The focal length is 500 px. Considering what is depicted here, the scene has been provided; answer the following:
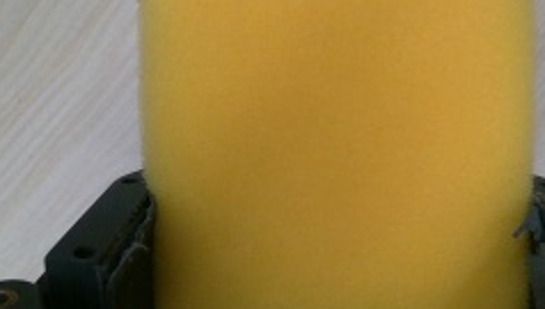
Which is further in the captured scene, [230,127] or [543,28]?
[543,28]

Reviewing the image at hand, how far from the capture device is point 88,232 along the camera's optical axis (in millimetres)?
75

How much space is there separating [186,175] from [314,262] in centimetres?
2.7

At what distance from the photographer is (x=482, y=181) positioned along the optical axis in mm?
84

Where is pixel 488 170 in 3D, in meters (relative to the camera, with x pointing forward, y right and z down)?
(0.084, 0.037, 0.003)

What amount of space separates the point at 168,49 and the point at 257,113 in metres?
0.019

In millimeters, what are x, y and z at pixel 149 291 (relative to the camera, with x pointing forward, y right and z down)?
(85, -21, 24)

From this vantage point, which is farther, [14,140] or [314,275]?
[14,140]

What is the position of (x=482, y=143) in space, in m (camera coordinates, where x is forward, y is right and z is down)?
(0.084, 0.036, -0.002)

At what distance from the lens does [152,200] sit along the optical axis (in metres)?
0.089

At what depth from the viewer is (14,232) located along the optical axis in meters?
0.214

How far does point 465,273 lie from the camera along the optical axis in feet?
0.273

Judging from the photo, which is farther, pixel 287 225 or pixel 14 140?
pixel 14 140

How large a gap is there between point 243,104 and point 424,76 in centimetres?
3.1

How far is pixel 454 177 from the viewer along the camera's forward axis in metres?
0.084

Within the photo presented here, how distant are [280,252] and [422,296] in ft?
0.083

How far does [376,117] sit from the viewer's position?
0.278 feet

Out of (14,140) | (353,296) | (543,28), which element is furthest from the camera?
(14,140)

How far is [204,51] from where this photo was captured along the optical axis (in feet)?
0.286

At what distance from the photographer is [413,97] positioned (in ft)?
0.278

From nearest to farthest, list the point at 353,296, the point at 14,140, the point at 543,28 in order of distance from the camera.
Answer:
the point at 353,296 → the point at 543,28 → the point at 14,140

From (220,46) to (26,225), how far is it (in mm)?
167

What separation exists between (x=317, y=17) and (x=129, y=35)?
16.3 cm
